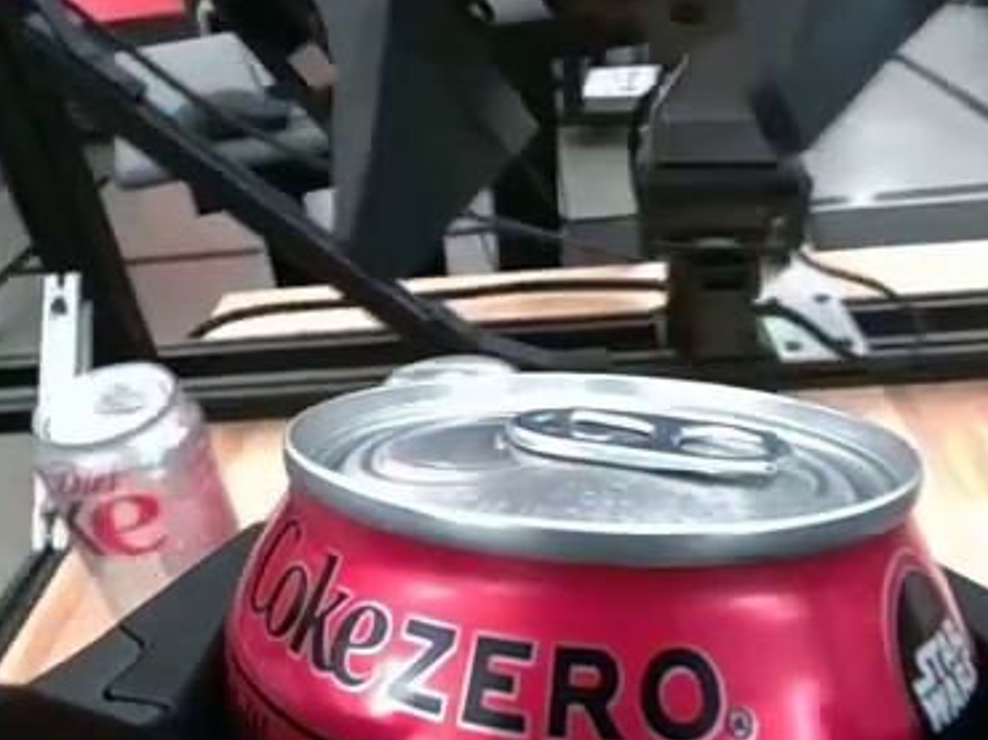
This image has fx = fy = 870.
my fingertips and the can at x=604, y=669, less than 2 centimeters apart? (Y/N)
N
